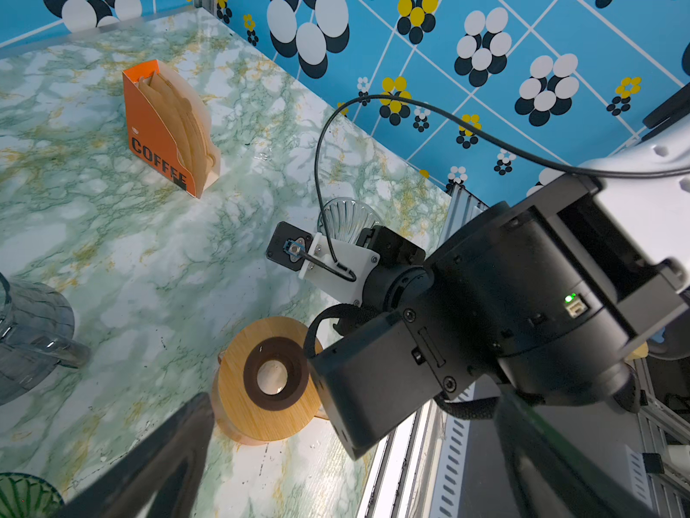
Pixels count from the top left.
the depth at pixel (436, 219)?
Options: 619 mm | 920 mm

619 mm

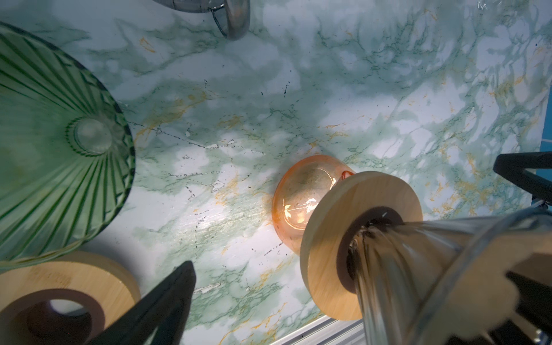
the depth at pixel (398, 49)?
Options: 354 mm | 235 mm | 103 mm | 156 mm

235 mm

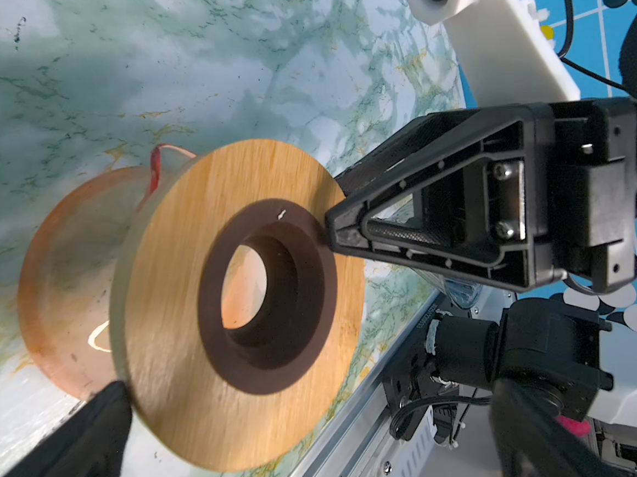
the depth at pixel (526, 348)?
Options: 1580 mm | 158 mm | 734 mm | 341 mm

341 mm

